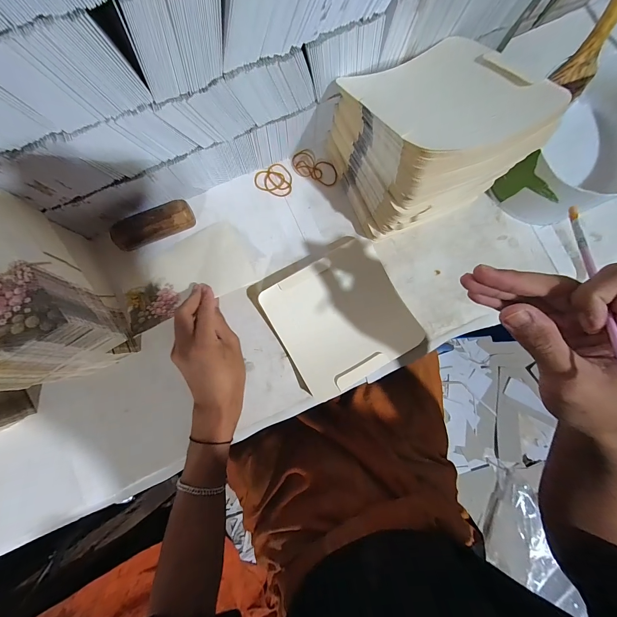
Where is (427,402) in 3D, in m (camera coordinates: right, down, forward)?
(0.205, 0.160, 0.496)

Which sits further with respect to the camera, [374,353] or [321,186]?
[321,186]

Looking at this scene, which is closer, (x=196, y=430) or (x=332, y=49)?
(x=332, y=49)

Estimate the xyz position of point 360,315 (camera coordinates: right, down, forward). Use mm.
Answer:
(70, 9, 388)

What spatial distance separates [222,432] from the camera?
0.34m

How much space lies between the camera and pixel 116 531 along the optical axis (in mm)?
667

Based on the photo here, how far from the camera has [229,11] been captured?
222 mm

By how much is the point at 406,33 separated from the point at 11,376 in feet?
1.60

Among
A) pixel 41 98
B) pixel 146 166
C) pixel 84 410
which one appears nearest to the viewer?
pixel 41 98

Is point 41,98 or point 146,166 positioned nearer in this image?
point 41,98

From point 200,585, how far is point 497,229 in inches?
22.97

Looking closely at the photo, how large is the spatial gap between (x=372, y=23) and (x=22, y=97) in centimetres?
30.8

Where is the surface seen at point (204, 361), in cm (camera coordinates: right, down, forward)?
(-11.1, 5.7, 30.9)

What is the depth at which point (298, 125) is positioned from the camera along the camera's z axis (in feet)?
1.22

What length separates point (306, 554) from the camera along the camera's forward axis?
373 mm

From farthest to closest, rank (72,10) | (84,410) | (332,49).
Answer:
(84,410)
(332,49)
(72,10)

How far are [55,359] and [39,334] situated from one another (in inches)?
1.77

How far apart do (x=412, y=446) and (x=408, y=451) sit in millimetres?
16

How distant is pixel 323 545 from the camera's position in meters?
0.37

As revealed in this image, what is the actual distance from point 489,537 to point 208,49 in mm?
1489

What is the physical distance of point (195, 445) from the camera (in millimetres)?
335

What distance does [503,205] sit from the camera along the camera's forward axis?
419mm

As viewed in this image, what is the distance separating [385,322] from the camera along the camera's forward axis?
0.39 meters
